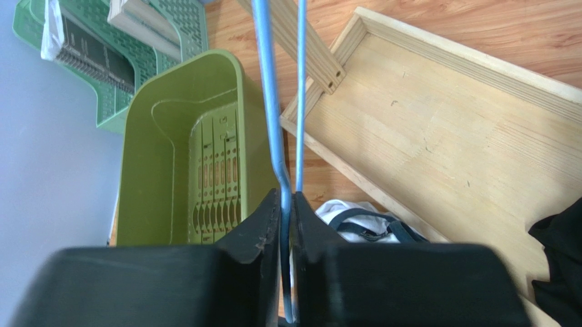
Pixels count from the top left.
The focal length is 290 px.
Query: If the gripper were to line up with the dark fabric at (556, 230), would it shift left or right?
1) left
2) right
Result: 2
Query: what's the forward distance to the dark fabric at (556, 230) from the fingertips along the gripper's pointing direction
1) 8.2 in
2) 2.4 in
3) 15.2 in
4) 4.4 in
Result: 2
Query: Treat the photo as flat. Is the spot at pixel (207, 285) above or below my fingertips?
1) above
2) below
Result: 2
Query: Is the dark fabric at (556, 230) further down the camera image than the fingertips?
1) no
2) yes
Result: 2
